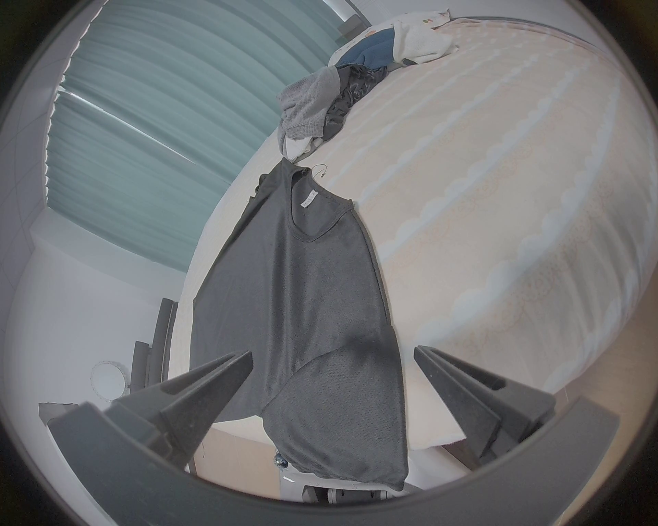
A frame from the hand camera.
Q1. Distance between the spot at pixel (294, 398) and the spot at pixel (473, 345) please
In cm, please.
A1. Best guess: 15.5 centimetres.

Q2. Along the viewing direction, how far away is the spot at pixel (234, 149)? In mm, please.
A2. Looks like 1290 millimetres.

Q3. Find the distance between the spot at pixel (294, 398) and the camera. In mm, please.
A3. Looks like 141 millimetres.

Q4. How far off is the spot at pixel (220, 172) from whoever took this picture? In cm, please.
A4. Roughly 140.9 centimetres.

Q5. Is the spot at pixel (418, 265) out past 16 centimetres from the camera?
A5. No.

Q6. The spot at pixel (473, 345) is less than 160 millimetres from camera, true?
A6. Yes.

